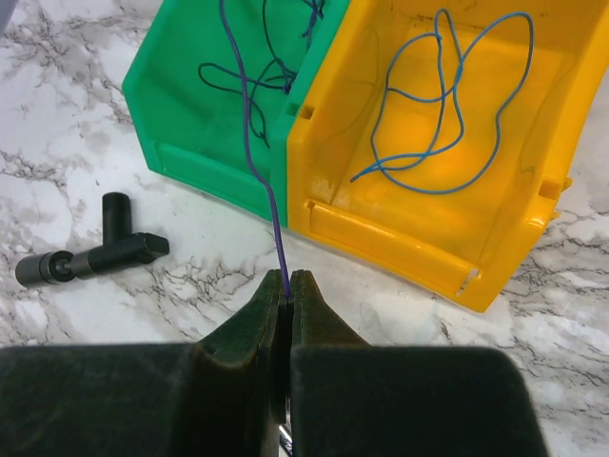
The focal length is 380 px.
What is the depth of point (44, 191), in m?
0.344
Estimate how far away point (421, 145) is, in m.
0.242
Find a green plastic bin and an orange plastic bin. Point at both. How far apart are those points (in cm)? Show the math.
Green plastic bin: at (205, 171), depth: about 24.4 cm
Orange plastic bin: at (382, 233), depth: about 19.8 cm
Offset in the image plane: about 11.4 cm
Depth offset = 24.4 - 19.8 = 4.6 cm
Distance = sqrt(offset in the image plane^2 + depth offset^2) = sqrt(11.4^2 + 4.6^2) = 12.3 cm
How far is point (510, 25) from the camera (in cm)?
22.3
